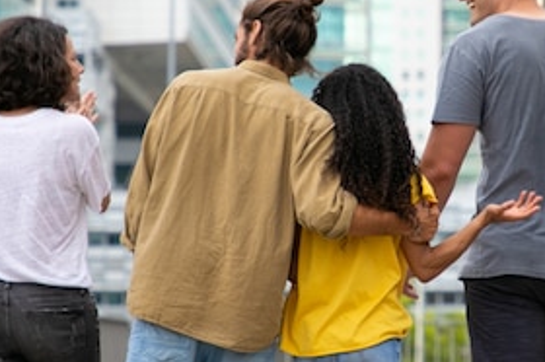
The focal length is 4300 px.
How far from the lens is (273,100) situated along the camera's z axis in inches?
459

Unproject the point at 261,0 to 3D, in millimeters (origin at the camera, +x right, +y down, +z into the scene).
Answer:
(-30, -503, 12047)

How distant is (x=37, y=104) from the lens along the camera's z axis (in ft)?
40.2

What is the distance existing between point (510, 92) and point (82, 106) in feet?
4.23

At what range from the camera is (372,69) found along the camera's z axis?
11.4 meters

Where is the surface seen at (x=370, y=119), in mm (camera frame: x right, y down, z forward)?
(263, -164, 11494)

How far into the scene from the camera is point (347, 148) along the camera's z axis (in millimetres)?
11522

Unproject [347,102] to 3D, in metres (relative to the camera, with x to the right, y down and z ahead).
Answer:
(0.20, -0.21, 11.56)

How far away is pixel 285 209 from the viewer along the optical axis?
11686 mm

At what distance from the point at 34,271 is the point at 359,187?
112 centimetres

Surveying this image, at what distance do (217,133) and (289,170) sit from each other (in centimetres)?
22

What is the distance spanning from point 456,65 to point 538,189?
0.42 metres

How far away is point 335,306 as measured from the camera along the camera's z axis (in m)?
11.6

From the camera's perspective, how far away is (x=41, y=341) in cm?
1200

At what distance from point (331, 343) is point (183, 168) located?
2.05 ft

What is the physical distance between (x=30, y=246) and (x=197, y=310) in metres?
0.64

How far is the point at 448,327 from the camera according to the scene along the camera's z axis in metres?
50.8

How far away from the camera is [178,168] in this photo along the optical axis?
11.6 metres
